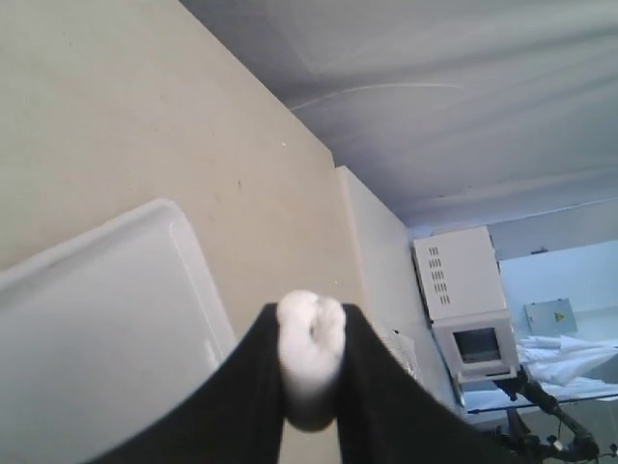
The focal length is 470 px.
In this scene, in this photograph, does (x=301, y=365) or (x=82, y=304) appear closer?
(x=301, y=365)

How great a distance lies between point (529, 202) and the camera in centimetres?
210.6

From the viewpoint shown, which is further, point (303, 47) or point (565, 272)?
point (565, 272)

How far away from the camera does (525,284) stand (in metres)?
4.735

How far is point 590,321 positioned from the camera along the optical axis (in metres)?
4.598

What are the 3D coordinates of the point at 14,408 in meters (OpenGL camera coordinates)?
(-0.131, -0.089, -0.214)

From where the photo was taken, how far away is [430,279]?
5.214 ft

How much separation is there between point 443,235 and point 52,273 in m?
1.494

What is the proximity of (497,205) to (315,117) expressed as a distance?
1295 mm

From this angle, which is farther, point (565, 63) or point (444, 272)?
point (444, 272)

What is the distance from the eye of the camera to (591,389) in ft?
11.115

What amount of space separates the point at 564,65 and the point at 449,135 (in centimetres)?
32.3

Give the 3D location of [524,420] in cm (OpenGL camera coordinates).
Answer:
(61.8, -59.6, -136.6)

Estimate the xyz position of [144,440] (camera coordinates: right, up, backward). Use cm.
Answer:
(-2.1, -3.0, -6.3)

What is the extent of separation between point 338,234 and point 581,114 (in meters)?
0.804

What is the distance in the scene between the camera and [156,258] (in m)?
0.336

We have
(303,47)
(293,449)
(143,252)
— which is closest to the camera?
(143,252)

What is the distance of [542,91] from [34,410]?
3.658 ft

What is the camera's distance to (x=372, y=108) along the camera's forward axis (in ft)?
3.365

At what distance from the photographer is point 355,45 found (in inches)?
31.35

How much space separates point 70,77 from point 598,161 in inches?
69.82

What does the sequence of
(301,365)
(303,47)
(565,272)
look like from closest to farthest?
(301,365)
(303,47)
(565,272)

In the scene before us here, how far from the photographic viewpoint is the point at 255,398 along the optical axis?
75mm
